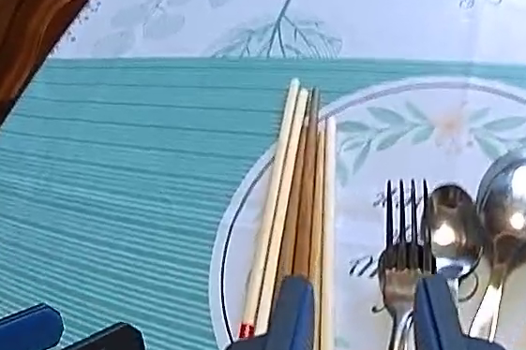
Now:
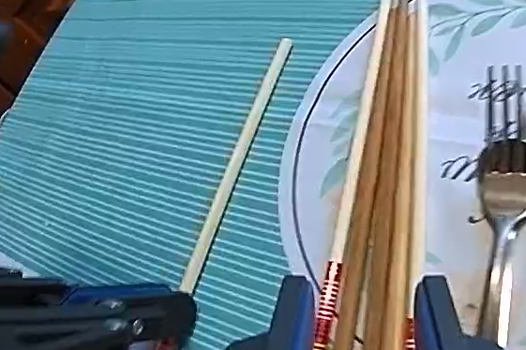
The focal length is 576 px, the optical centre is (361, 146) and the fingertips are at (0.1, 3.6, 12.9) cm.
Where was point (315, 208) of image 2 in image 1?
[239, 300]
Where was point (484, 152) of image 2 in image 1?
[385, 252]
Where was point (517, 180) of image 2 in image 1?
[412, 275]
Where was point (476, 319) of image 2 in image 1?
out of view
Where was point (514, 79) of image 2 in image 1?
[409, 191]
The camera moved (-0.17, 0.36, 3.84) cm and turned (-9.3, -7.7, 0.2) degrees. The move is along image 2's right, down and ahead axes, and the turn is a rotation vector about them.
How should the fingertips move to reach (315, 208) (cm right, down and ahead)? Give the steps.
In image 1: (239, 300)
Lens distortion: small
With the camera's turn undone = (239, 300) rotated by (9.3, 7.7, -0.2) degrees = (321, 201)
Parallax in y = 201 − 208 = -7 px, too small to triangulate
Depth by eye ≈ 23.4 cm
Right of the camera = (x − centre x) × depth / focal length = (315 − 361) × 23.4 / 576 = -1.9 cm
Down from the camera = (y − centre y) × depth / focal length = (208 − 146) × 23.4 / 576 = 2.5 cm
Offset = (right, down, depth) − fingertips = (-1.9, 2.5, 23.4) − (0.1, 3.6, 12.9) = (-2.0, -1.1, 10.5) cm
Would closing now pinch that exact spot? no
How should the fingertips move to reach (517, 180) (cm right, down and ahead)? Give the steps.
In image 1: (412, 275)
Lens distortion: too large to triangulate
Depth by eye ≈ 20.1 cm
Right of the camera ≈ 5.6 cm
Down from the camera ≈ 1.2 cm
Offset = (right, down, depth) − fingertips = (5.6, 1.2, 20.1) − (0.1, 3.6, 12.9) = (5.5, -2.4, 7.2) cm
Would closing now pinch that exact spot? no
